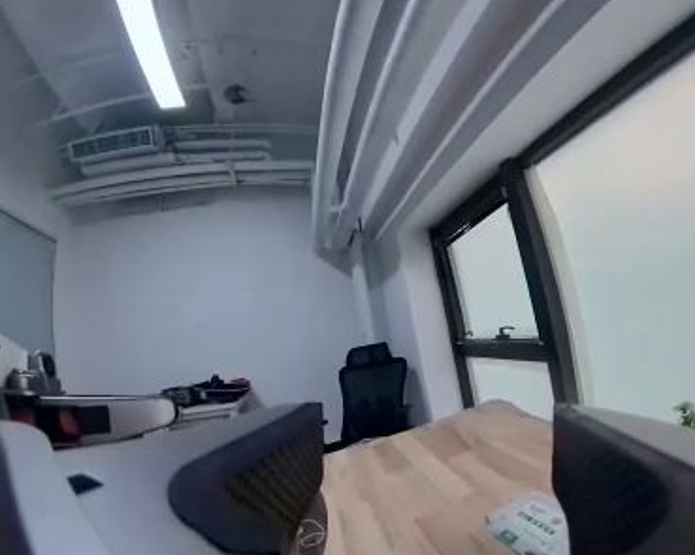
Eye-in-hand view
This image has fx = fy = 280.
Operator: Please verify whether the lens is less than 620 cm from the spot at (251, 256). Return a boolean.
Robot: true
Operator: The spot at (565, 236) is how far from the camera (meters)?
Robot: approximately 0.924 m
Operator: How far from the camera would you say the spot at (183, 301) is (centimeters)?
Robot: approximately 270.3 cm
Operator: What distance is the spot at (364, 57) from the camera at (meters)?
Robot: approximately 0.794 m
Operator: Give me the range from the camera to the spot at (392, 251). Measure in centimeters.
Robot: approximately 214.9 cm
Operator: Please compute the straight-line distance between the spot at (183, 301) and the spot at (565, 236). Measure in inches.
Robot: approximately 120.1 in
